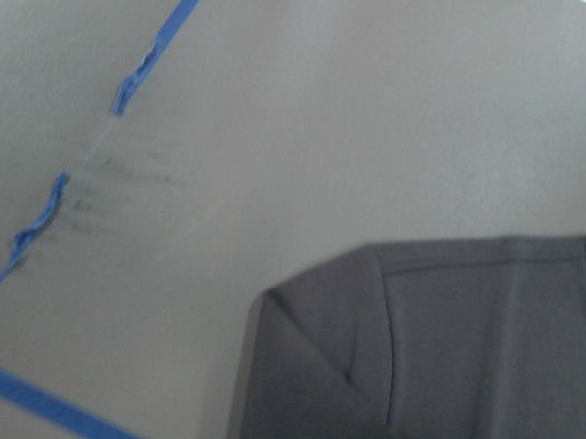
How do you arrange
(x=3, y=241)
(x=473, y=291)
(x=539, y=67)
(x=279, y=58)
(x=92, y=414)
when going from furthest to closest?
(x=539, y=67)
(x=279, y=58)
(x=473, y=291)
(x=3, y=241)
(x=92, y=414)

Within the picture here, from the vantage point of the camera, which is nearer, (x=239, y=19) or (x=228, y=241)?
(x=228, y=241)

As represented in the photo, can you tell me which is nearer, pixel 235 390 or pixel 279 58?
pixel 235 390

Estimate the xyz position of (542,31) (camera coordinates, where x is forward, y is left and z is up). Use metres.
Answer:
(0.382, -0.182, 0.137)

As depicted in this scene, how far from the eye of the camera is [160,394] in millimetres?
238

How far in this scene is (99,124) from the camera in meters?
0.288

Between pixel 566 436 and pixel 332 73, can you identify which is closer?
pixel 566 436

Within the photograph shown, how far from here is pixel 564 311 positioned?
0.291 meters

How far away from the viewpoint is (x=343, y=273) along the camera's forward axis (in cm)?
27.7

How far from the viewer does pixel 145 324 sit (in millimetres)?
249

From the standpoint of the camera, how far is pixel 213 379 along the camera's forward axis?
0.245m

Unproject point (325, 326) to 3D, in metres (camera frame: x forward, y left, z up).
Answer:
(0.263, -0.016, -0.054)

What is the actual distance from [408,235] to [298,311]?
0.078 m

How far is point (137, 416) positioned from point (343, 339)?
10.3 cm

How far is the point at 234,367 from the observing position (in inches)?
9.78

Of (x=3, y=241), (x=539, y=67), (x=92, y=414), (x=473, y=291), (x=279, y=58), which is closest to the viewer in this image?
(x=92, y=414)

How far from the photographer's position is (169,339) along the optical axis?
0.248 metres

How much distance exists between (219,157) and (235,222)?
0.135 feet

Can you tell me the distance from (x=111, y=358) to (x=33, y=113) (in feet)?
0.472

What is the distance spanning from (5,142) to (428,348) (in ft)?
0.811

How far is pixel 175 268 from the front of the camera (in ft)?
0.862

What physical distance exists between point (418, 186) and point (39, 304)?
0.697 ft

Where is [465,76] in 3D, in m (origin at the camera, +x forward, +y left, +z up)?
(0.350, -0.115, 0.096)
